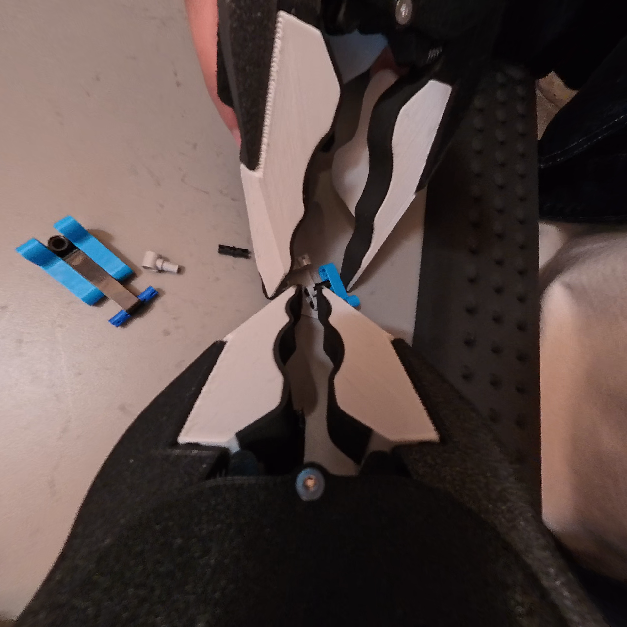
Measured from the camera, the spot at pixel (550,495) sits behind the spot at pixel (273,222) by 9.4 cm.
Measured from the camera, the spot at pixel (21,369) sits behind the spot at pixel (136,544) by 6.8 cm.
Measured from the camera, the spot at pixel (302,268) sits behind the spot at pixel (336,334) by 6.0 cm.
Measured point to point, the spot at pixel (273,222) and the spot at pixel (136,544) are 9.9 cm apart.
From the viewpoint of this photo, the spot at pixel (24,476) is 10.7 cm away.
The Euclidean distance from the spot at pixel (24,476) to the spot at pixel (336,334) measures 13.9 cm.
